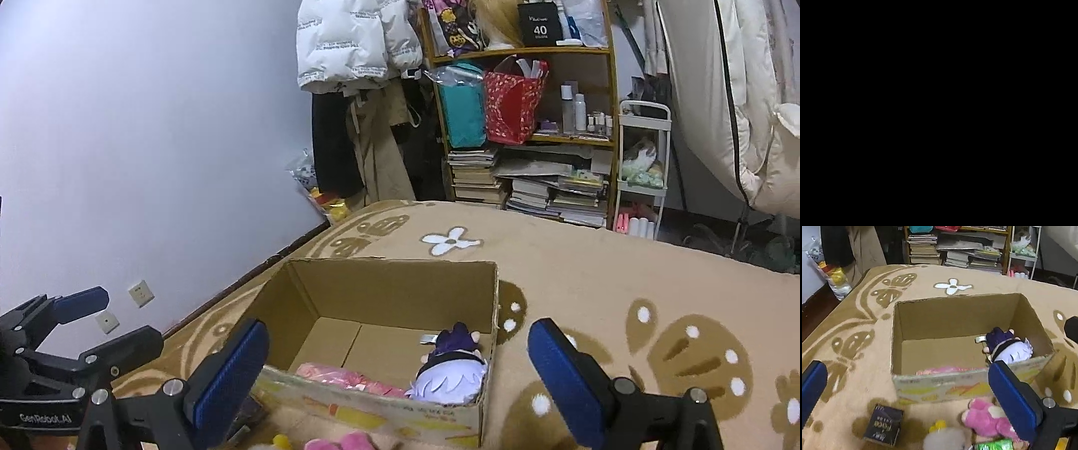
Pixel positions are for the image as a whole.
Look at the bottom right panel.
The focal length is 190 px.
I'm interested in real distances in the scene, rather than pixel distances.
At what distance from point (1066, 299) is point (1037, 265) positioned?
1.008 meters

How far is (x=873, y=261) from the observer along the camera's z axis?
1.122 meters

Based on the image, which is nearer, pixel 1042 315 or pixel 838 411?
pixel 838 411

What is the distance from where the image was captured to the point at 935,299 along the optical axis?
0.320 m

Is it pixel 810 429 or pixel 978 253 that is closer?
pixel 810 429

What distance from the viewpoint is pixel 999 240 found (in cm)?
111.2

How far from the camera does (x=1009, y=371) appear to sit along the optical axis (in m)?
0.101

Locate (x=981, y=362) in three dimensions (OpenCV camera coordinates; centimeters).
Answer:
(8.3, 4.9, 37.0)

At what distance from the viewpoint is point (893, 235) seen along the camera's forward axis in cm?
111.9

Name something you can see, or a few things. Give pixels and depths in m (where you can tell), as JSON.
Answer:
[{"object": "cardboard box", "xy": [968, 385], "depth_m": 0.272}, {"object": "pink soft toy", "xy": [943, 371]}]

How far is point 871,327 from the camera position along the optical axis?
1.432ft

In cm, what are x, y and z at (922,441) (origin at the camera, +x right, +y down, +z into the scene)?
(-2.0, 16.2, 26.7)

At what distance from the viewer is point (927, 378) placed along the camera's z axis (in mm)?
235

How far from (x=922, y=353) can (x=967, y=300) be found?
134 mm

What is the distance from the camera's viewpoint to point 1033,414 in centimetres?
6.9

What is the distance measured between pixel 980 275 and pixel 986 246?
705 mm

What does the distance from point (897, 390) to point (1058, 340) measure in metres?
0.387

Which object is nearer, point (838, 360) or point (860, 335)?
point (838, 360)
